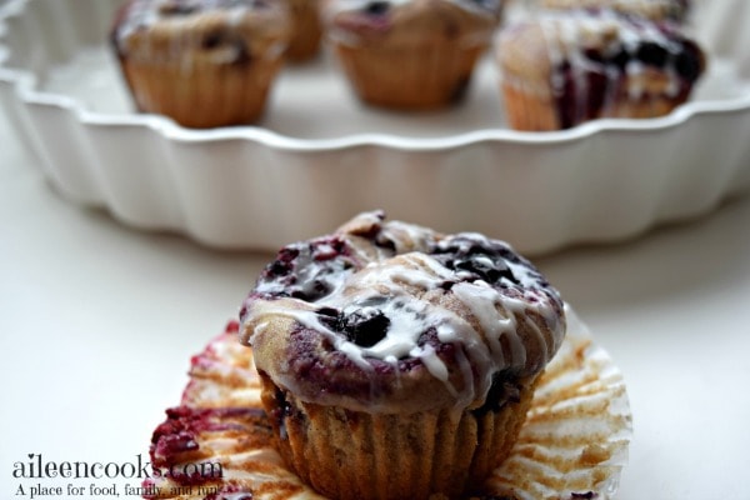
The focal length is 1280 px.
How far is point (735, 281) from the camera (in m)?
0.387
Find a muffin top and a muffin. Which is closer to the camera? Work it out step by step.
Muffin top: at (400, 320), depth ≈ 28.6 cm
Muffin: at (593, 69), depth ≈ 41.1 cm
Compare the depths: 28.6 < 41.1
Answer: muffin top
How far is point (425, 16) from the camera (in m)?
0.459
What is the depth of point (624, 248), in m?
0.404
